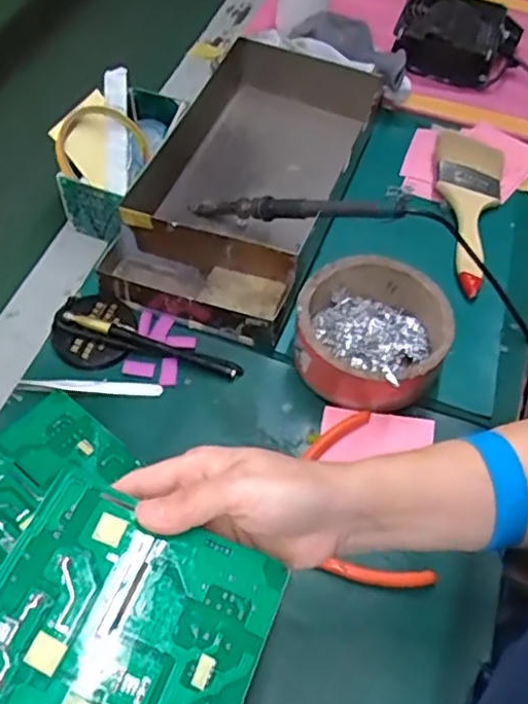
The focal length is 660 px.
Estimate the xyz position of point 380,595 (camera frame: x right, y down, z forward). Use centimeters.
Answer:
(8.0, 16.6, 44.9)

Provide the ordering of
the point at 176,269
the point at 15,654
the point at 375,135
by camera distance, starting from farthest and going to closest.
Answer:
the point at 375,135 → the point at 176,269 → the point at 15,654

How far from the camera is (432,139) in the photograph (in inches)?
27.62

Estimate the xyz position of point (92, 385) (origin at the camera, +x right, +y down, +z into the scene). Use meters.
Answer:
(-0.138, 0.027, 0.531)

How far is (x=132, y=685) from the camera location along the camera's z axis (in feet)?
0.874

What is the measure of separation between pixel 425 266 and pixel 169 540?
1.309ft

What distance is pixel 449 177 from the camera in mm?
655

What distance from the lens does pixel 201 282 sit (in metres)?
0.576

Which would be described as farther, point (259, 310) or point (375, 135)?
point (375, 135)

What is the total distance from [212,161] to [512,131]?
34.6cm

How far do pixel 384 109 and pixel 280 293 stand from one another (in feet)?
1.089

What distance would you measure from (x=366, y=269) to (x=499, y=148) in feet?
0.878

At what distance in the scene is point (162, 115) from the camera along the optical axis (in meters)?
0.643

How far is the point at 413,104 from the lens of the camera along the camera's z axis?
2.431 ft

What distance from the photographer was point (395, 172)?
0.682 metres

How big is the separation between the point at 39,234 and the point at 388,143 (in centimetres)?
37.7

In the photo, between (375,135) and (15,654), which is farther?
(375,135)

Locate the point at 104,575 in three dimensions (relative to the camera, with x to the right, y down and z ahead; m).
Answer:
(-0.069, 0.097, 0.287)

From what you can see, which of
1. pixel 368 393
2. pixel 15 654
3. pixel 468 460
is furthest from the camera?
pixel 368 393

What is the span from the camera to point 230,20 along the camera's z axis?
0.818 metres

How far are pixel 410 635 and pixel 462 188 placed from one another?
0.426 m

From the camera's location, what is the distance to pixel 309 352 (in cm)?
50.4

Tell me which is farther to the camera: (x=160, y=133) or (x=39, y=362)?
(x=160, y=133)
